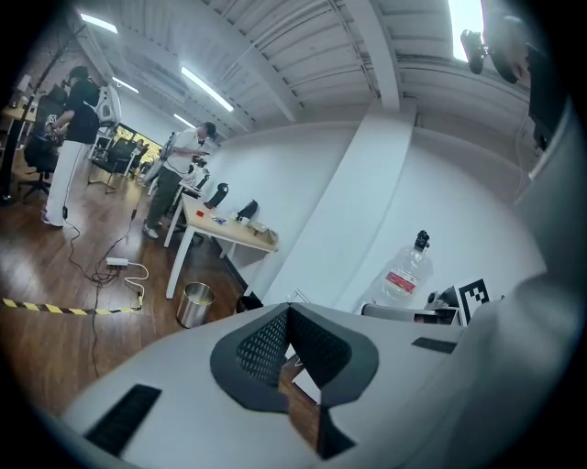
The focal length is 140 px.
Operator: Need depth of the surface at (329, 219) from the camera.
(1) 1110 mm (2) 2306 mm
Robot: (1)
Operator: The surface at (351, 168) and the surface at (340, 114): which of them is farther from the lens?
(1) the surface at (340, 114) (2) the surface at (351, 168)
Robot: (1)
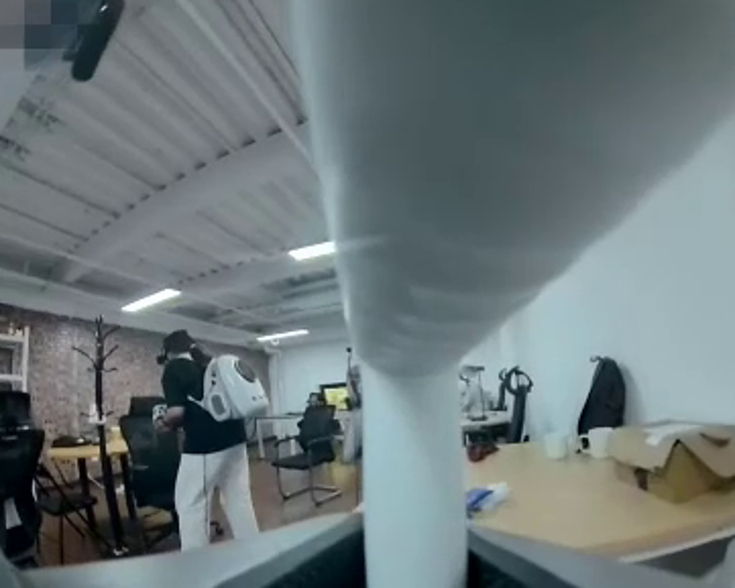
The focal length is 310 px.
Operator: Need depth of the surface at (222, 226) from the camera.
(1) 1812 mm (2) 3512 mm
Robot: (2)
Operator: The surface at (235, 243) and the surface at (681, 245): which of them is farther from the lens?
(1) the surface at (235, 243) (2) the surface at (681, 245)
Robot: (1)
